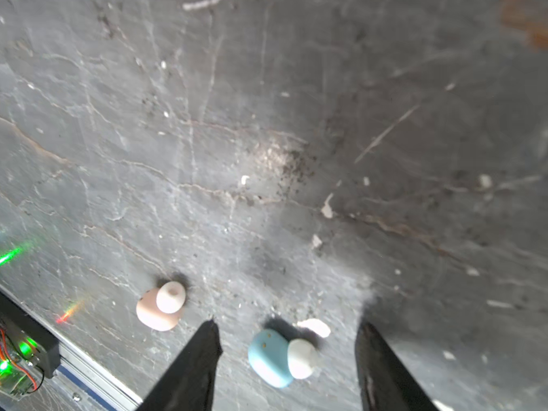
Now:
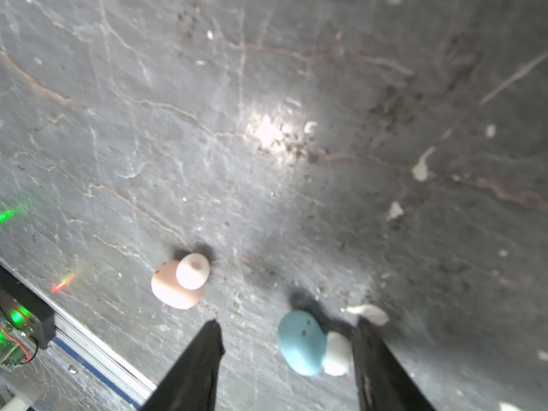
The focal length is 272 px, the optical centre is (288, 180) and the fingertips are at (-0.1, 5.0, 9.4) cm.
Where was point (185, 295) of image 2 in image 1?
[165, 319]
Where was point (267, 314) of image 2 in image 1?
[237, 332]
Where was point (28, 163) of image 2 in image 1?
[34, 209]
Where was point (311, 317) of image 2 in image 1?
[273, 331]
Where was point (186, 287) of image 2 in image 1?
[165, 312]
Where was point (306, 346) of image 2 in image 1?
[269, 359]
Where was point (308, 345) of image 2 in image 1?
[270, 358]
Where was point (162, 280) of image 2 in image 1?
[144, 306]
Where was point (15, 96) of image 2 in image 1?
[22, 156]
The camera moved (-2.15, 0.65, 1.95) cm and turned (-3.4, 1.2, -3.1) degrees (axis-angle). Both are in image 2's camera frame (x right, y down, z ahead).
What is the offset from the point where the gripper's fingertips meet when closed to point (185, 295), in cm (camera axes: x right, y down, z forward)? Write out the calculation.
Match in image 1: (165, 319)
Lens distortion: small
Without the rotation = (165, 319) rotated by (3.4, -1.2, 3.1) degrees = (155, 294)
Shift in x = 155 − 185 = -30 px
Pixels from centre = 155 − 288 = -133 px
Depth = (focal length × move right − pixels from centre × move ahead) ÷ shift = (272 × (-2.15) − (-133) × 1.95) ÷ (-30) = (-584.8 − (-259.35)) ÷ (-30) = -325.45 ÷ (-30) = 10.8 cm
Right of the camera ≈ -4.1 cm
Down from the camera ≈ 4.3 cm
From the fingertips = (right, down, depth) − fingertips = (-4.1, 4.3, 10.8) − (-0.1, 5.0, 9.4) = (-4.0, -0.7, 1.4) cm
Would closing now pinch that exact spot? no
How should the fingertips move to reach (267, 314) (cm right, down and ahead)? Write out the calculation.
Match in image 1: (237, 332)
Lens distortion: small
Without the rotation = (237, 332) rotated by (3.4, -1.2, 3.1) degrees = (225, 309)
Shift in x = 225 − 267 = -42 px
Pixels from centre = 225 − 288 = -63 px
Depth = (focal length × move right − pixels from centre × move ahead) ÷ shift = (272 × (-2.15) − (-63) × 1.95) ÷ (-42) = (-584.8 − (-122.85)) ÷ (-42) = -461.95 ÷ (-42) = 11.0 cm
Right of the camera ≈ -0.9 cm
Down from the camera ≈ 5.1 cm
From the fingertips = (right, down, depth) − fingertips = (-0.9, 5.1, 11.0) − (-0.1, 5.0, 9.4) = (-0.8, 0.1, 1.6) cm
Would closing now pinch that exact spot? maybe
